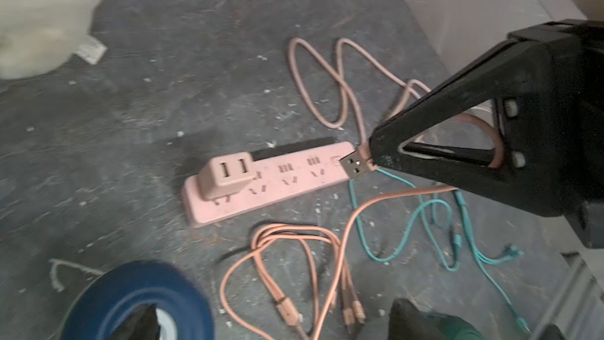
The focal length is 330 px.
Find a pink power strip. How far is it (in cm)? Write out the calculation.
Pixel: (288, 176)
Endpoints: (264, 159), (277, 202)
Size in pixels = √((277 - 264)² + (202 - 159)²) = 45 px
Real size ≈ 4.6 cm
Depth = focal length · real size / size in pixels = 330 · 4.6 / 45 = 33.7 cm
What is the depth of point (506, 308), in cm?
48.6
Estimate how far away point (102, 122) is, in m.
0.324
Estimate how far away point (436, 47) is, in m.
0.789
